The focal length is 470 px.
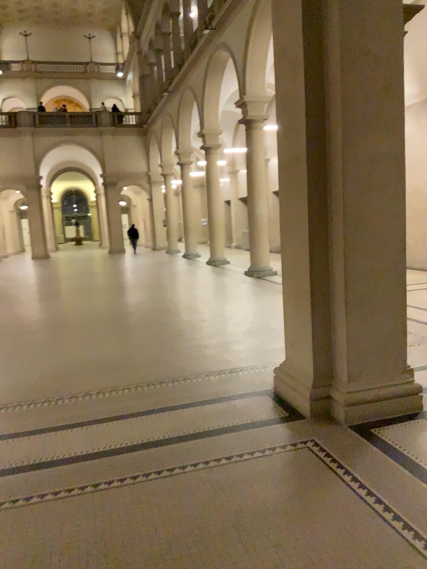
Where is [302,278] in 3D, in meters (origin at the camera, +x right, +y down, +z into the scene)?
(0.74, 0.00, 3.91)

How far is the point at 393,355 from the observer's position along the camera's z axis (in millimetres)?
3781

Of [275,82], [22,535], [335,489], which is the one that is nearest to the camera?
[22,535]

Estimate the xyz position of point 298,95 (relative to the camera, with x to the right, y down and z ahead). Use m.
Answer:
(0.67, -1.44, 3.71)

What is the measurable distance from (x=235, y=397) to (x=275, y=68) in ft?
9.21

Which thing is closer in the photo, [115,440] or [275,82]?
[115,440]

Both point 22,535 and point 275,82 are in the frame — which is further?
point 275,82

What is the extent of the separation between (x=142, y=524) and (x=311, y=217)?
97.3 inches

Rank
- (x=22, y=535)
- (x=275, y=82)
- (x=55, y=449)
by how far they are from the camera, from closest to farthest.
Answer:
(x=22, y=535) < (x=55, y=449) < (x=275, y=82)

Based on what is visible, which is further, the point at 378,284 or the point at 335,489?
the point at 378,284

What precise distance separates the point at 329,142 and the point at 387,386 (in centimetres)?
196

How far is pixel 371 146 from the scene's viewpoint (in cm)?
353

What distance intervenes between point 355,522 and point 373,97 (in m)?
2.83

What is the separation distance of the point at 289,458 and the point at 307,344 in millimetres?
1004

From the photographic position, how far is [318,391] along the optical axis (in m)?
3.82

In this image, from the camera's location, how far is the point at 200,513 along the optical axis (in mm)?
2600

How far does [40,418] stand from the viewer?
4055 millimetres

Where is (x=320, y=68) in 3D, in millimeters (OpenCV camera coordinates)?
(811, -1577, 3559)

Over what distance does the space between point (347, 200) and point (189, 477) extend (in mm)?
2246

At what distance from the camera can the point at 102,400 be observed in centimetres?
438

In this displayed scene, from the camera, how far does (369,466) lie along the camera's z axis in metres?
2.98

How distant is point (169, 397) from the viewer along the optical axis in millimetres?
4328

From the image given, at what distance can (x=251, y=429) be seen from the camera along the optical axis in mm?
3623
